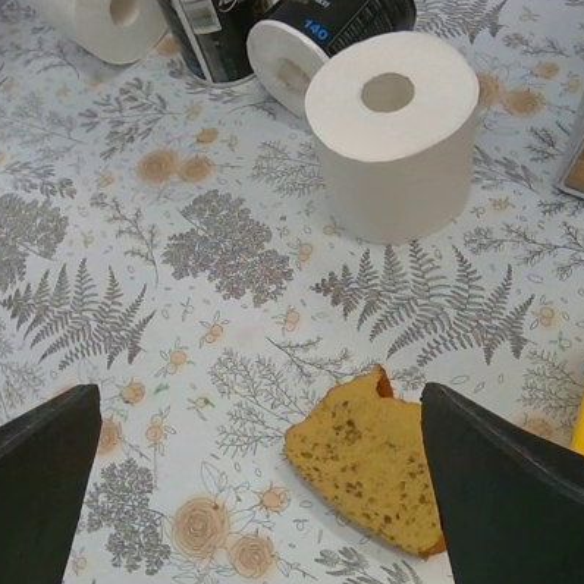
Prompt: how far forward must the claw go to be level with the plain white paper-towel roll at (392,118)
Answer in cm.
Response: 25.4 cm

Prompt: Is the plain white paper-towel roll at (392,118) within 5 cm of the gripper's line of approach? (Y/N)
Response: N

